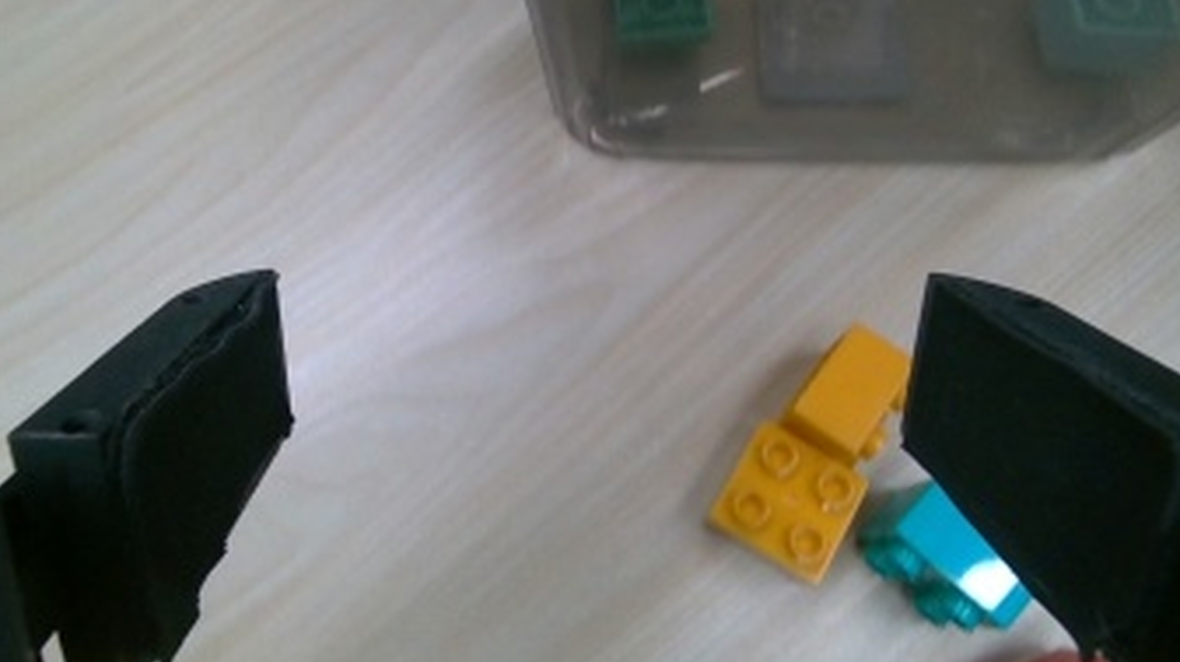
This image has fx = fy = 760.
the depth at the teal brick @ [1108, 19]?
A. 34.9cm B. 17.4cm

B. 17.4cm

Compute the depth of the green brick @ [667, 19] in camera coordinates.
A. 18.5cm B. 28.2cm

A. 18.5cm

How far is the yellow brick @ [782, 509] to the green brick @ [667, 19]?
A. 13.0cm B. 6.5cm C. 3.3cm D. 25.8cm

A. 13.0cm

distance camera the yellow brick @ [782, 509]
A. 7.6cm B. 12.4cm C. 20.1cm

C. 20.1cm

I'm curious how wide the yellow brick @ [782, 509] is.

3.1cm

